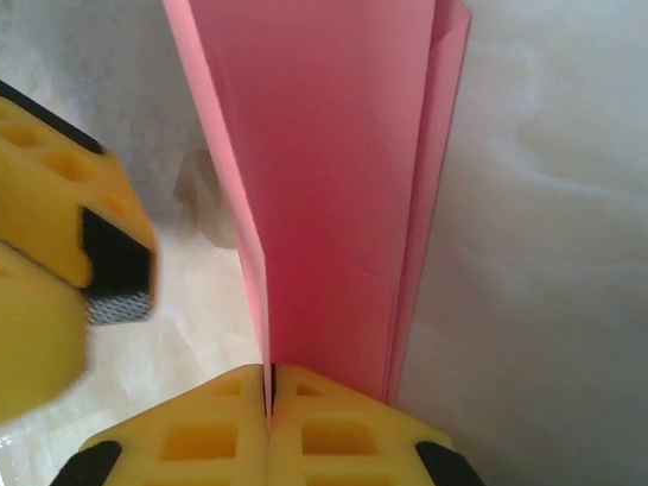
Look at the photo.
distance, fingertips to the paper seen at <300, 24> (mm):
71
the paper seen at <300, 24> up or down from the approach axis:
up
